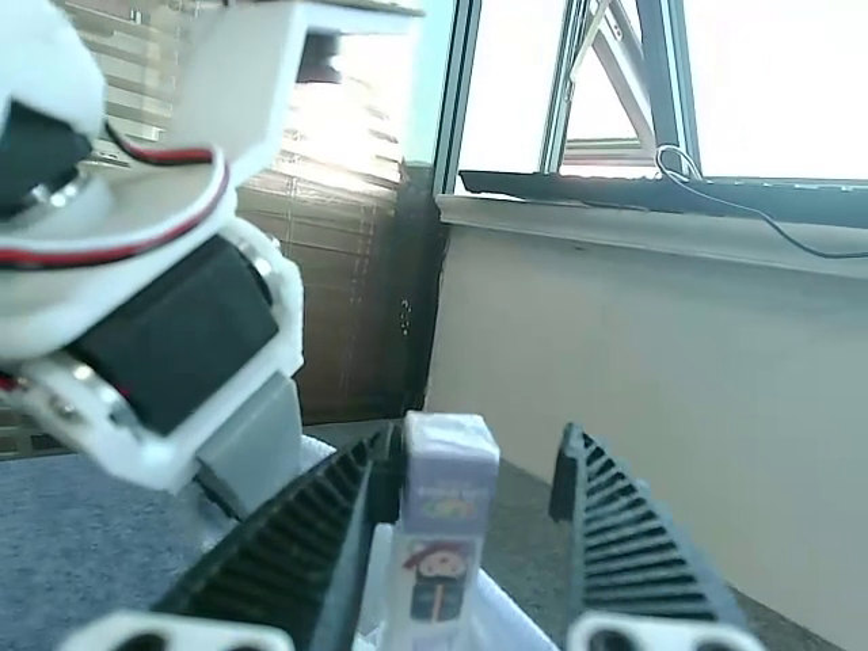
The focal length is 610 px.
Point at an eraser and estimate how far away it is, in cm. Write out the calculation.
Pixel: (448, 522)
Opposite edges: (395, 529), (483, 539)
Size in the image = √((483 - 395)² + (539 - 529)²) = 89 px
Real size ≈ 1.8 cm
Depth = focal length × real size / size in the image = 610 × 1.8 / 89 = 12.3 cm
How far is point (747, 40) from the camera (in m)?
0.764
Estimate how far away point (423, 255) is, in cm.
76.5
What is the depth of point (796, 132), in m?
0.739
